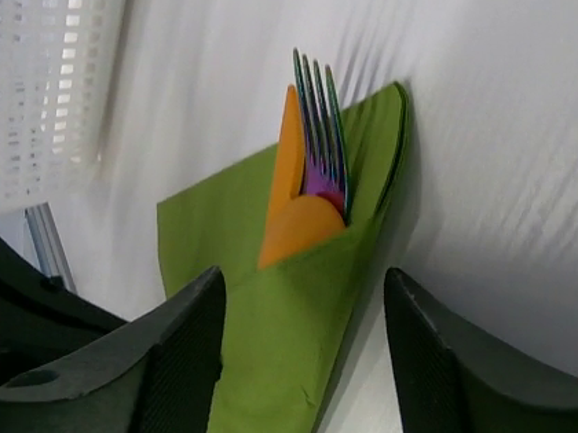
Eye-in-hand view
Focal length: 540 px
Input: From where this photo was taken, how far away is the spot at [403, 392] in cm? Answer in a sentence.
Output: The image puts the spot at [403, 392] at a depth of 11.6 cm.
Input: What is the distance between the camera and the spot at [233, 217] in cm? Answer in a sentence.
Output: The estimated depth of the spot at [233, 217] from the camera is 22.9 cm.
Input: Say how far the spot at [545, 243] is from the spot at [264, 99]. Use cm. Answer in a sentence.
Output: Going straight from the spot at [545, 243] to the spot at [264, 99] covers 12.3 cm.
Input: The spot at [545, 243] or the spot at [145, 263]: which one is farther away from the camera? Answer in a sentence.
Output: Of the pair the spot at [545, 243] and the spot at [145, 263], the one farther out is the spot at [145, 263].
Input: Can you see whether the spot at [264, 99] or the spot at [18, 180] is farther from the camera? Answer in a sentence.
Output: Between the spot at [264, 99] and the spot at [18, 180], the one lying at greater depth is the spot at [18, 180].
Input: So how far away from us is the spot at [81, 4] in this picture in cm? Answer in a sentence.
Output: The spot at [81, 4] has a depth from the camera of 30.5 cm.
